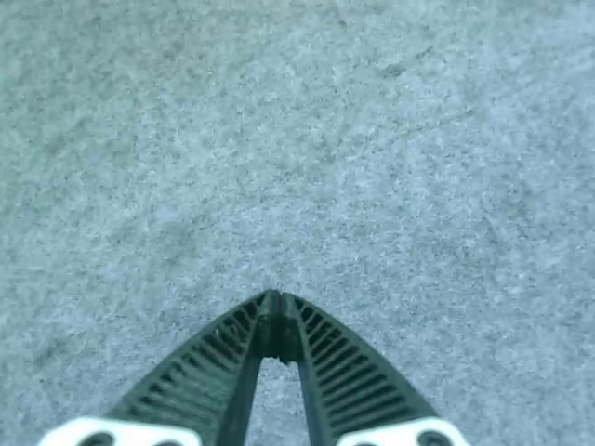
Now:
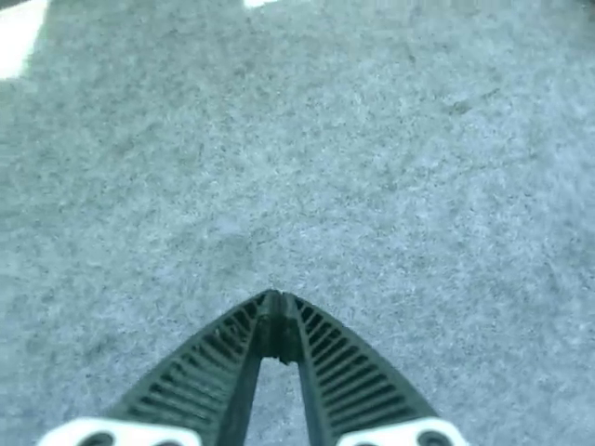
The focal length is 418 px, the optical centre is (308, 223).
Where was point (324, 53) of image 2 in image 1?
[253, 26]
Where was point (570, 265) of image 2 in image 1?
[508, 217]
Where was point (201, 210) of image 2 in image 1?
[140, 202]
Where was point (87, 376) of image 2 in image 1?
[41, 382]
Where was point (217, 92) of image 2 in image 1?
[147, 77]
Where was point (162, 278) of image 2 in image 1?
[106, 275]
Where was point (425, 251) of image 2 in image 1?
[366, 219]
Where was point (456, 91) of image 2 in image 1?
[389, 54]
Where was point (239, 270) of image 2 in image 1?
[183, 259]
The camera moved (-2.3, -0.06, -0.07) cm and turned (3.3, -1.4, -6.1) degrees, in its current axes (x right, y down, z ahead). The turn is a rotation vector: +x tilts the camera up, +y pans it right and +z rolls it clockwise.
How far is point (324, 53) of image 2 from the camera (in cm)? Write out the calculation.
Same point in image 1: (253, 26)
Lens distortion: small
Corrected for the turn = (253, 26) rotated by (-3.3, 1.4, 6.1) degrees = (284, 51)
Disparity in x = 284 - 324 = -40 px
Pixels from centre = 284 - 308 = -24 px
Depth = (focal length * move right - pixels from centre * move ahead) / disparity = (418 * (-2.3) - (-24) * (-0.07)) / (-40) = (-961.4 - 1.68) / (-40) = -963.08 / (-40) = 24.1 cm
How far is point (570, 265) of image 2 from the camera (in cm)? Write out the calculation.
Same point in image 1: (508, 217)
Lens distortion: small
Corrected for the turn = (508, 217) rotated by (-3.3, 1.4, 6.1) degrees = (519, 263)
Disparity in x = 519 - 570 = -51 px
Pixels from centre = 519 - 308 = 211 px
Depth = (focal length * move right - pixels from centre * move ahead) / disparity = (418 * (-2.3) - 211 * (-0.07)) / (-51) = (-961.4 - (-14.77)) / (-51) = -946.63 / (-51) = 18.6 cm
